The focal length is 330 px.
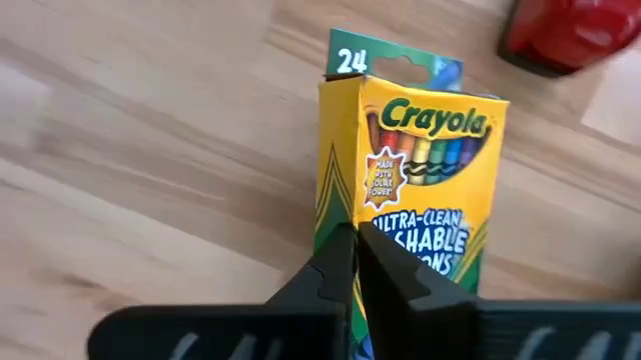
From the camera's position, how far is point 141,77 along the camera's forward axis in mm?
168

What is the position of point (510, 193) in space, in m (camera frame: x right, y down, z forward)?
(0.094, 0.007, 0.164)

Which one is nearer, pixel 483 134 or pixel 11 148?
pixel 483 134

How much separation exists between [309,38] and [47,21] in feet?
0.451

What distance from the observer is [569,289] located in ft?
0.547

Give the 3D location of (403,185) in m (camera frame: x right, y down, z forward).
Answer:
(0.025, 0.002, 0.108)

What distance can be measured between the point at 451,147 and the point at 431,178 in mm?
13

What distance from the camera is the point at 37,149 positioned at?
17.2 cm

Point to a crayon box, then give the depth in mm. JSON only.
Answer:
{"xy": [421, 200], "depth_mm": 111}

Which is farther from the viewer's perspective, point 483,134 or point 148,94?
point 148,94

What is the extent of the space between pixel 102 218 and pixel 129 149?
41 millimetres

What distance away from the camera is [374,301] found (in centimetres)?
7.9

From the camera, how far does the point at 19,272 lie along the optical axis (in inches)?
7.01

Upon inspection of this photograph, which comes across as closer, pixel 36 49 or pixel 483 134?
pixel 483 134

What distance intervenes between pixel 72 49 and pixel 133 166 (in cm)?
6.8

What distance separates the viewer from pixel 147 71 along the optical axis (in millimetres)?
167

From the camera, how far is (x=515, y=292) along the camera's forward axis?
168mm

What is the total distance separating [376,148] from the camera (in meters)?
0.102
